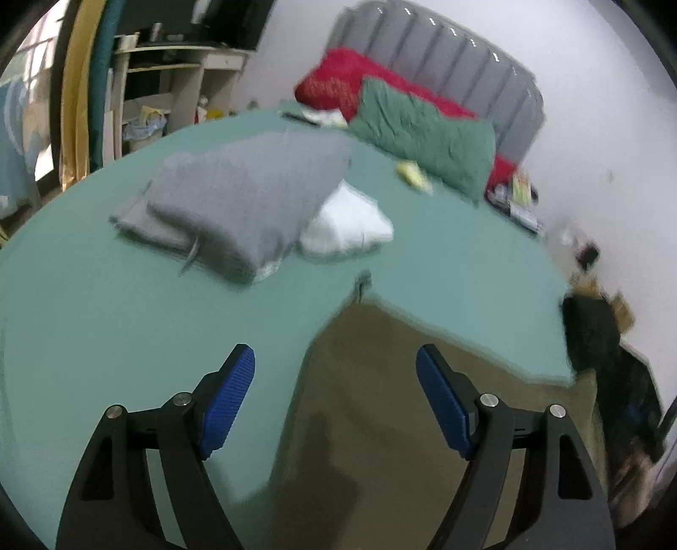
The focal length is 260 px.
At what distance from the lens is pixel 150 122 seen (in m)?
0.920

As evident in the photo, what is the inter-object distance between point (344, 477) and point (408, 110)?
118.4 cm

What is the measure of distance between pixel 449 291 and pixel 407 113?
86.9 cm

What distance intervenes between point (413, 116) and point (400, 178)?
40.6 cm

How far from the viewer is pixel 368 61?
1045mm

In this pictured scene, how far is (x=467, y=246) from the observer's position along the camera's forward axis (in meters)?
0.584

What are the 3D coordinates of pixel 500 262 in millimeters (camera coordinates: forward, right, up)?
(614, 455, 38)

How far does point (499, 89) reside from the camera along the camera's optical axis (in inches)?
42.78

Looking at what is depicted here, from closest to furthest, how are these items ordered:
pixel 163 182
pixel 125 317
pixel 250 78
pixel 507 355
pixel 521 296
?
pixel 125 317, pixel 163 182, pixel 507 355, pixel 521 296, pixel 250 78

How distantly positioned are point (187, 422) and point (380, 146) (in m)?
1.073

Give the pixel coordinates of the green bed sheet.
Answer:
[106,317]

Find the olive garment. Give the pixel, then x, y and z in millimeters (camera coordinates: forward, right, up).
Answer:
(406, 406), at (228, 70, -130)

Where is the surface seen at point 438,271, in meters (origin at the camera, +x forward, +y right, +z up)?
(0.456, 0.191, 0.009)

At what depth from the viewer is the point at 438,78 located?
1.174 metres

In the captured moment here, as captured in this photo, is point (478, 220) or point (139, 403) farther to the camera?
point (478, 220)

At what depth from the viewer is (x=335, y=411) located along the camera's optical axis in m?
0.209

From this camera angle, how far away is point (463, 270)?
497 mm

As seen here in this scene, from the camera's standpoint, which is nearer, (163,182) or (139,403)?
(139,403)

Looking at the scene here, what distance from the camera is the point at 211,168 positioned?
271mm

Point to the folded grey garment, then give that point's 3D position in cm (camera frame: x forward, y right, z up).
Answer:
(250,203), at (25.9, -9.0, 7.7)
